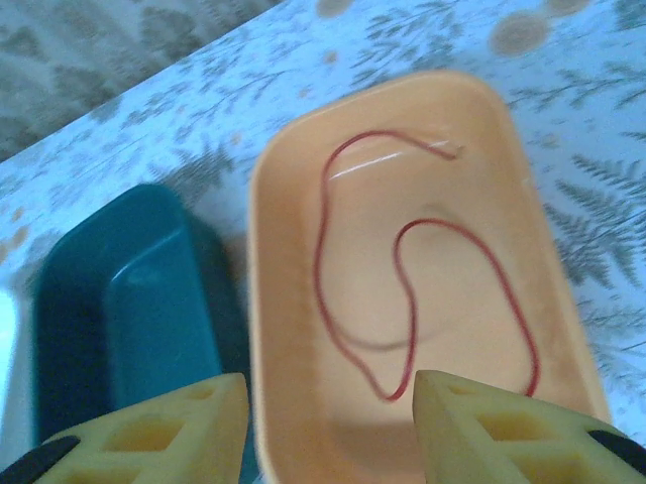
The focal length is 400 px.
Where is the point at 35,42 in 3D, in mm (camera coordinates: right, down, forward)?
(-319, -219, 429)

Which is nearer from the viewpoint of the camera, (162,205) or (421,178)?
(421,178)

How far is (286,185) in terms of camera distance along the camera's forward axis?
28.2cm

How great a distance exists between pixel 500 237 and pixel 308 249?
0.435ft

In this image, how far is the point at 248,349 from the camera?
284 mm

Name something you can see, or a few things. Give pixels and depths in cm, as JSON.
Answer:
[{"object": "teal tray", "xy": [121, 303], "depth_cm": 36.8}, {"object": "orange tray", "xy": [273, 303], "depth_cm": 24.7}]

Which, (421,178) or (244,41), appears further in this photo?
(244,41)

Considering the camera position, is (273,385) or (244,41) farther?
(244,41)

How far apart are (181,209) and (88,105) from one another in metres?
0.345

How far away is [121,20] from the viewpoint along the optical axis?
0.421 metres

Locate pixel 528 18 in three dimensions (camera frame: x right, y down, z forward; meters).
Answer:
(0.151, -0.167, 0.291)

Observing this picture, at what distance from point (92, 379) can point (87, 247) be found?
11.2 cm

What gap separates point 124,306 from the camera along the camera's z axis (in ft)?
1.200

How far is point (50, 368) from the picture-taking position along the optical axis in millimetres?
303

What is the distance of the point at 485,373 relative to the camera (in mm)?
229

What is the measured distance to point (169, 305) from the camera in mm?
344

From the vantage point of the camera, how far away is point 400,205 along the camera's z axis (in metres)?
0.282

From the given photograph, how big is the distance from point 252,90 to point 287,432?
312mm
